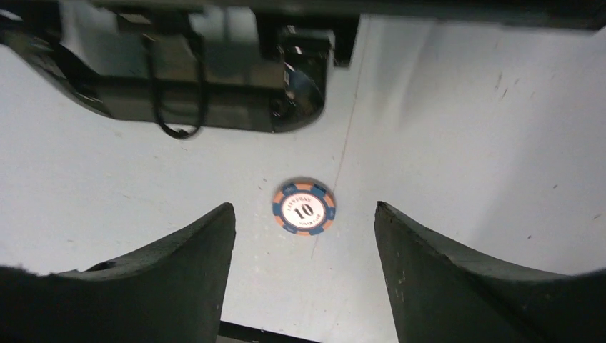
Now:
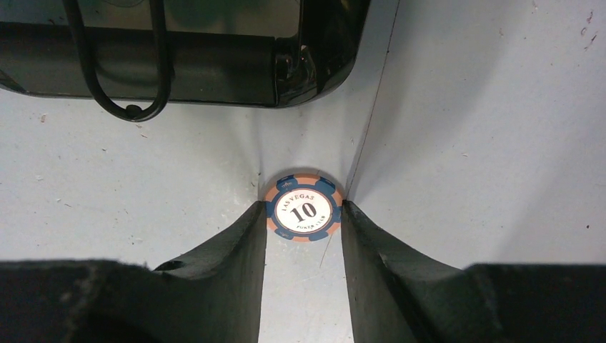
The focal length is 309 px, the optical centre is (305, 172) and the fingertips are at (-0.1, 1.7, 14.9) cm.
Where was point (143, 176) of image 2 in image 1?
[182, 177]
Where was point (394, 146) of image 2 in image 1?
[366, 164]
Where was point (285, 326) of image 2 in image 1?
[284, 309]
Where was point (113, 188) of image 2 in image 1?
[160, 185]
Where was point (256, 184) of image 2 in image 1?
[263, 188]
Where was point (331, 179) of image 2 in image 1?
[323, 185]
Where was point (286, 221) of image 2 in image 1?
[291, 219]
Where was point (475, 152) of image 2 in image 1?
[428, 171]
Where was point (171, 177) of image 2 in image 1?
[202, 180]
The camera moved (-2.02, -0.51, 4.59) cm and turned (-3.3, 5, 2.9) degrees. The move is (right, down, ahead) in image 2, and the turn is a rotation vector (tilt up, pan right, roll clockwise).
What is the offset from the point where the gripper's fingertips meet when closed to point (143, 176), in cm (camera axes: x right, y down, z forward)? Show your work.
Match in image 1: (182, 177)
Lens distortion: small, but there's too little parallax to triangulate reliably
Estimated depth: about 14.3 cm
Right of the camera = (x - centre x) * depth / focal length = (143 - 305) * 14.3 / 309 = -7.5 cm
Down from the camera = (y - centre y) * depth / focal length = (176 - 172) * 14.3 / 309 = 0.2 cm
From the fingertips = (right, down, depth) - fingertips = (-7.5, 0.2, 14.3) - (-0.1, 1.7, 14.9) = (-7.4, -1.5, -0.6) cm
Between the fingers? no
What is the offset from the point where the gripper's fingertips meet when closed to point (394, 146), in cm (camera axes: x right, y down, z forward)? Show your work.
Match in image 1: (366, 164)
Lens distortion: small
Without the rotation = (366, 164) rotated by (3.3, -5, -2.9) degrees = (338, 144)
Disparity in x = 338 - 394 = -56 px
Pixels from centre = 338 - 305 = 33 px
Depth = (focal length * move right - pixels from centre * move ahead) / disparity = (309 * (-2.02) - 33 * 4.59) / (-56) = (-624.18 - 151.47) / (-56) = -775.65 / (-56) = 13.9 cm
Right of the camera = (x - centre x) * depth / focal length = (394 - 305) * 13.9 / 309 = 4.0 cm
Down from the camera = (y - centre y) * depth / focal length = (146 - 172) * 13.9 / 309 = -1.2 cm
From the fingertips = (right, down, depth) - fingertips = (4.0, -1.2, 13.9) - (-0.1, 1.7, 14.9) = (4.1, -2.9, -1.0) cm
Between the fingers? no
